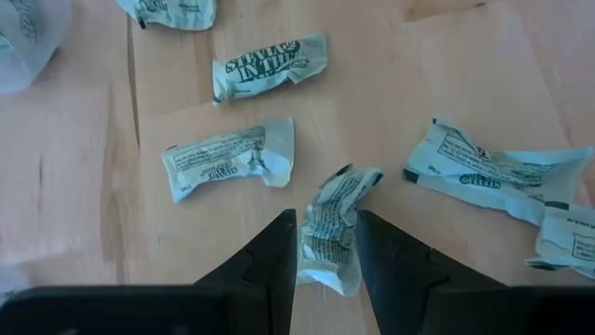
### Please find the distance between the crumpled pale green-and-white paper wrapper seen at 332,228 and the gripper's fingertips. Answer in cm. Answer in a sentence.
The separation between the fingertips and the crumpled pale green-and-white paper wrapper seen at 332,228 measures 0.5 centimeters.

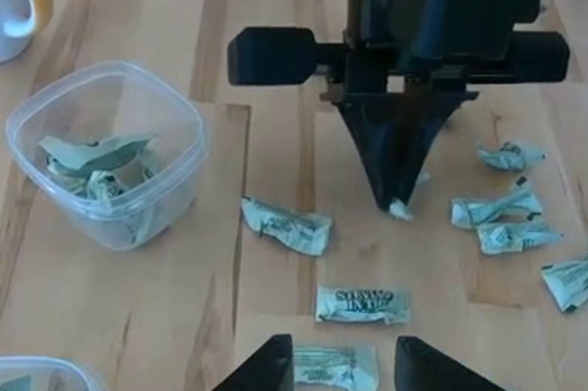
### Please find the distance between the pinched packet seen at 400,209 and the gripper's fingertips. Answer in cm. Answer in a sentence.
The separation between the fingertips and the pinched packet seen at 400,209 measures 21.2 centimeters.

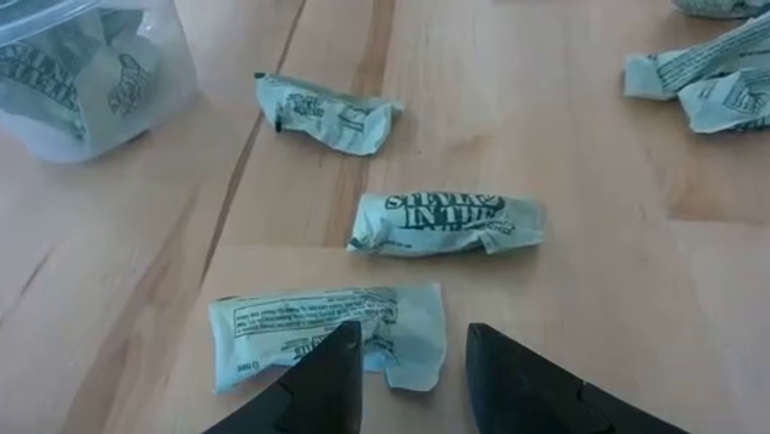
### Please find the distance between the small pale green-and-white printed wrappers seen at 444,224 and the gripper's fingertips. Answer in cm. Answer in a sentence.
The separation between the fingertips and the small pale green-and-white printed wrappers seen at 444,224 measures 3.3 centimeters.

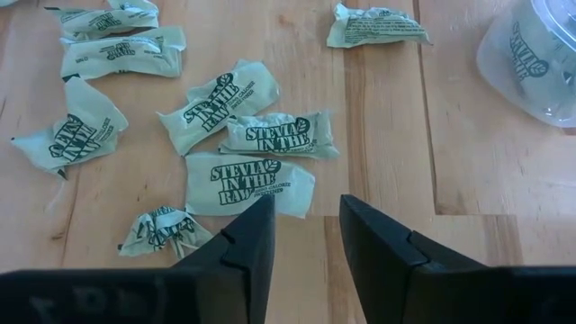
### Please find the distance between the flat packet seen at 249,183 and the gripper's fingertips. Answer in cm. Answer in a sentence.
The separation between the fingertips and the flat packet seen at 249,183 measures 3.9 centimeters.

